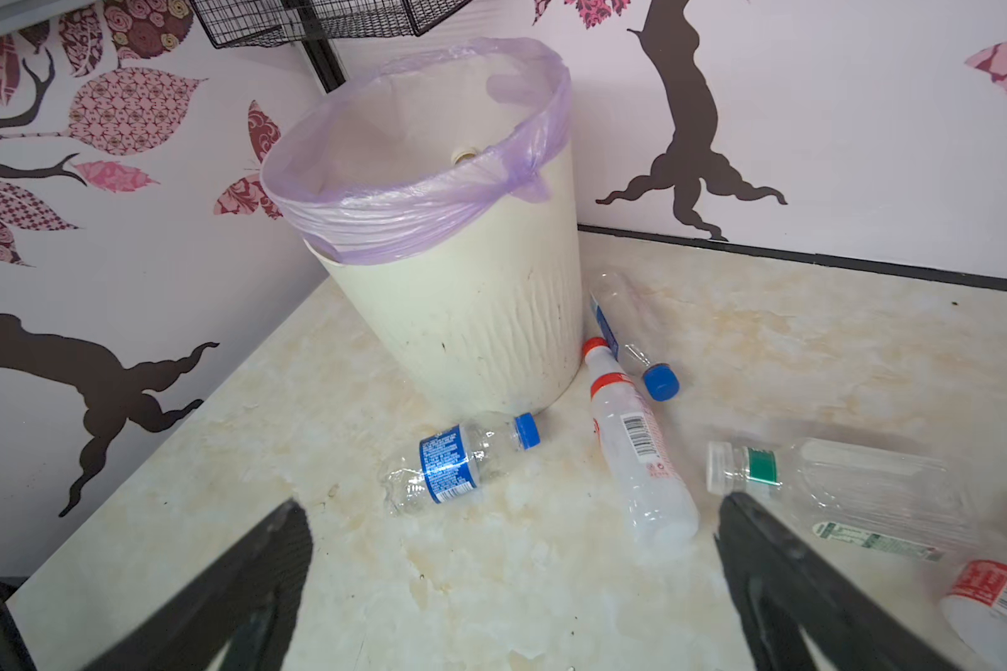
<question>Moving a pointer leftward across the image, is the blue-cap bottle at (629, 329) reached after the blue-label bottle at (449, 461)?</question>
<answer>No</answer>
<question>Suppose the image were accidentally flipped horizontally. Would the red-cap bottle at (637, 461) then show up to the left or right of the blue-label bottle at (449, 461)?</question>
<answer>Left</answer>
